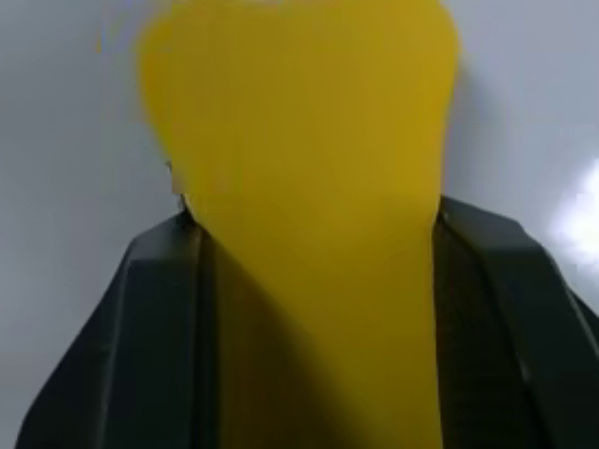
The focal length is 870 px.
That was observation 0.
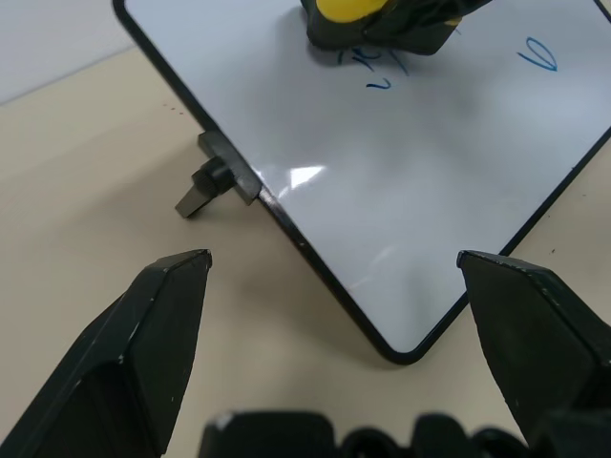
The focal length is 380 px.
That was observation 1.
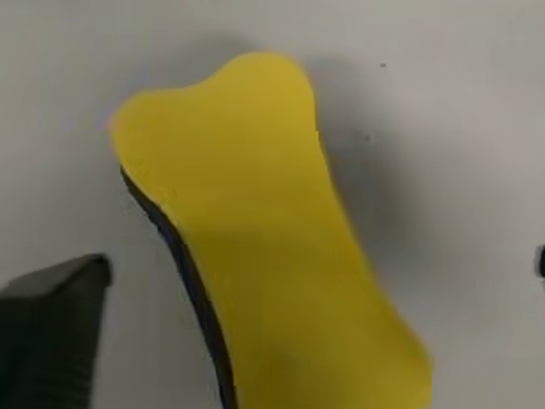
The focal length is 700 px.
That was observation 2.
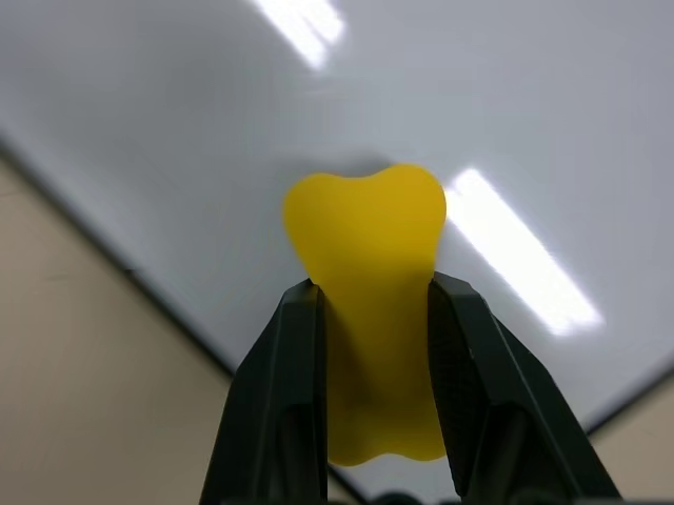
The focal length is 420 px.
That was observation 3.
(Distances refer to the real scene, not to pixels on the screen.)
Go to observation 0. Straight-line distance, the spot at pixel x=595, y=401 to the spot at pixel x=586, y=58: 59 millimeters.
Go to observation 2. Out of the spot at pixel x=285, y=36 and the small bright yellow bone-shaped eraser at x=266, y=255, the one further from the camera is the spot at pixel x=285, y=36.
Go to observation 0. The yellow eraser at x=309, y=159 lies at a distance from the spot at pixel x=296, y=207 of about 5 millimeters.
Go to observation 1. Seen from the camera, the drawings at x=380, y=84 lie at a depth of 175 millimeters.
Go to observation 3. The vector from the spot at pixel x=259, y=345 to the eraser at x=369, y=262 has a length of 30 millimeters.
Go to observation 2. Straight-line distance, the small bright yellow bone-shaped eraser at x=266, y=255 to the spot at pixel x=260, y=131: 23 millimeters.
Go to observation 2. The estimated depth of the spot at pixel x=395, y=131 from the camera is 156 millimeters.
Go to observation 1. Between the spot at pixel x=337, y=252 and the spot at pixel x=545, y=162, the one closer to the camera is the spot at pixel x=337, y=252.
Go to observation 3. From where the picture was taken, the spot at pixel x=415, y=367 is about 91 millimeters away.
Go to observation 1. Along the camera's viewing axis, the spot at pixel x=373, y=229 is 160 millimeters out.
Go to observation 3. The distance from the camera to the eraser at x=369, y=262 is 88 millimeters.
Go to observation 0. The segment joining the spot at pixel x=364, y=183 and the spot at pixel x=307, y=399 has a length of 23 millimeters.
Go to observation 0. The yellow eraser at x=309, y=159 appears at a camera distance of 90 millimeters.
